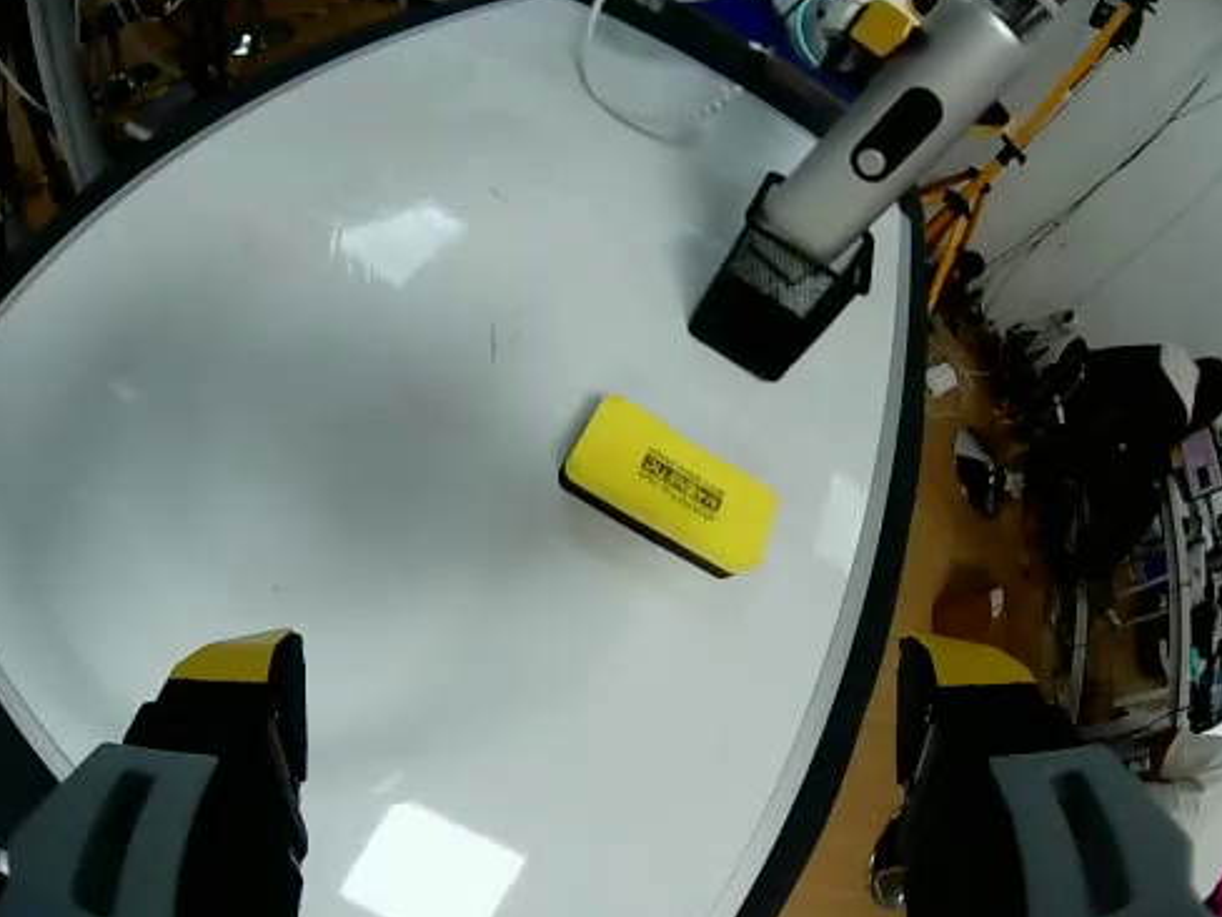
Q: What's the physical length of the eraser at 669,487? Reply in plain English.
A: The overall length of the eraser at 669,487 works out to 0.119 m.
